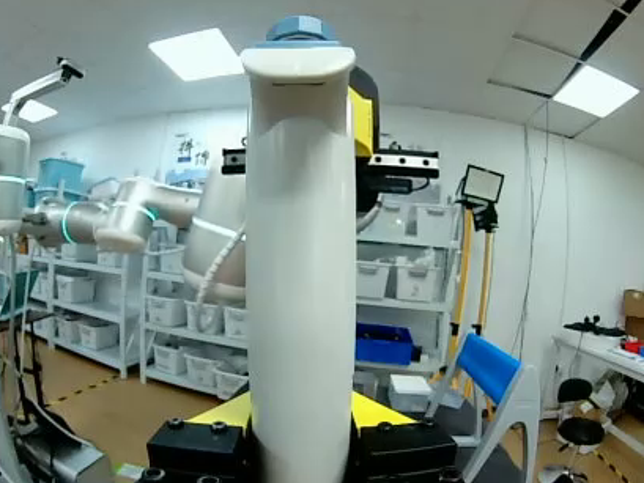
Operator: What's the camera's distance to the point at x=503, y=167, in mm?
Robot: 2625
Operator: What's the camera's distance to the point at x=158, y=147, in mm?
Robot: 3109
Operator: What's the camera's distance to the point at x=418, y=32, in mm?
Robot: 1756
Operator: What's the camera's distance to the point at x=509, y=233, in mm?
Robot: 2561
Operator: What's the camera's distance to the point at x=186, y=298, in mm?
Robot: 2842
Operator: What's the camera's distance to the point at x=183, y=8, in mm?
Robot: 1587
